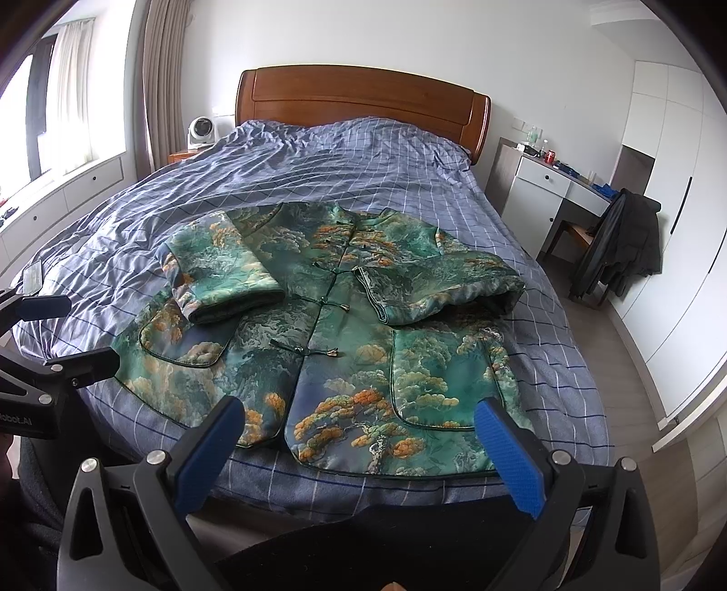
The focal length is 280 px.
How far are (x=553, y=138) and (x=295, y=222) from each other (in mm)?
2209

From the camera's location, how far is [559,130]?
54.79 inches

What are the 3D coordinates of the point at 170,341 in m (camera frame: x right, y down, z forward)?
(-0.246, 0.032, 0.310)

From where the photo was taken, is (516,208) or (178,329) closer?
(178,329)

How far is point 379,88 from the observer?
1.419 m

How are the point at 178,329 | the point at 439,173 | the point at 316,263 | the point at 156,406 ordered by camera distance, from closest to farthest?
the point at 156,406 < the point at 178,329 < the point at 316,263 < the point at 439,173

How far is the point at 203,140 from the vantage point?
168.6 cm

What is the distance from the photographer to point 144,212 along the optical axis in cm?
59.9

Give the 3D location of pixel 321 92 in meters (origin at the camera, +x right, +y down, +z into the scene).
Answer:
(-0.255, -1.533, 1.464)

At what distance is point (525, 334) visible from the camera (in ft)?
1.440

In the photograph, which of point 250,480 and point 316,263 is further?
point 316,263

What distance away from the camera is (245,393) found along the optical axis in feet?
0.945

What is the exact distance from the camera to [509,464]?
0.268ft

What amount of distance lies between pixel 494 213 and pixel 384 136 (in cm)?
82.2

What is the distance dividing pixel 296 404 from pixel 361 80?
6.623ft

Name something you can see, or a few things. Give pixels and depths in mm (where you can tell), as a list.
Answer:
- dark coat (623, 246)
- white desk (549, 181): 1353 mm
- wooden headboard (364, 100): 1477 mm
- small fan (202, 129): 1645 mm

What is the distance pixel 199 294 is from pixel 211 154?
1280mm

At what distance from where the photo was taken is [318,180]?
35.25 inches
